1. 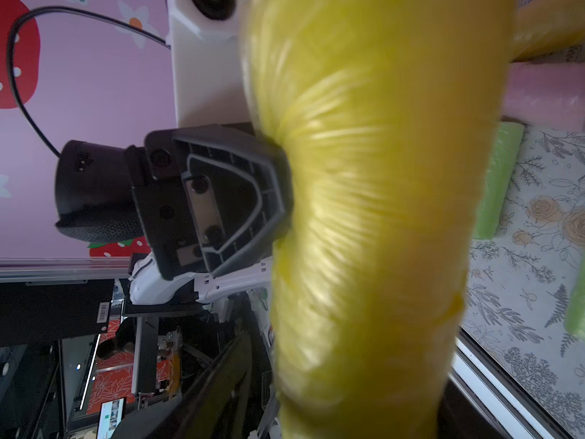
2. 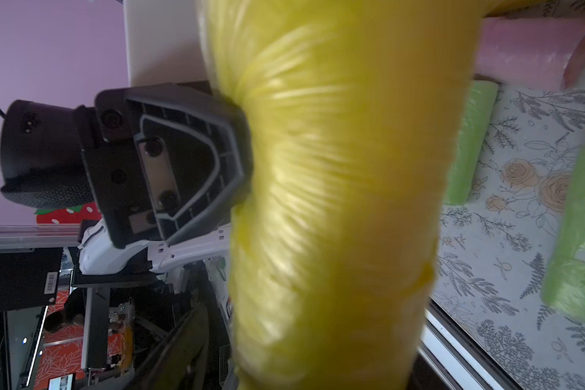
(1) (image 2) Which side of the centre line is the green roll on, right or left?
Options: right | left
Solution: right
